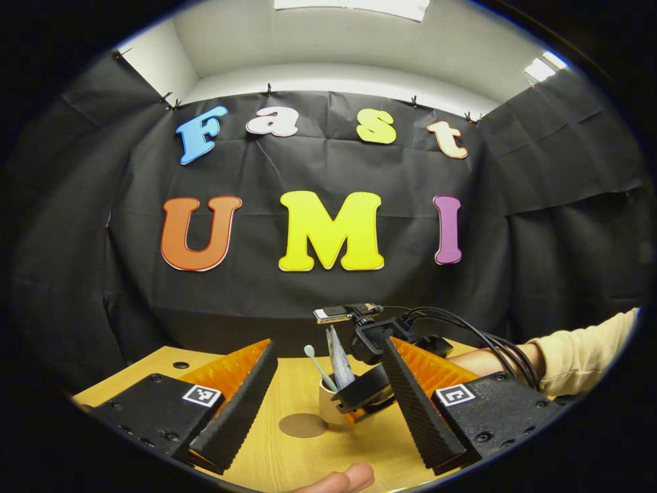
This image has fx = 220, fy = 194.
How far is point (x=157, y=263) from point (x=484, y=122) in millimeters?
around 1679 millimeters

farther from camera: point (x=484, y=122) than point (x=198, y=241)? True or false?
true

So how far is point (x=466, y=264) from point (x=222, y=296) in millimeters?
around 865 millimeters

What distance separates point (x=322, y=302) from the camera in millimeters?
around 641 millimeters

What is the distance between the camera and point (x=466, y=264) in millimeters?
around 722 millimeters

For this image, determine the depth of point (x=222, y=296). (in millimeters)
around 585 millimeters

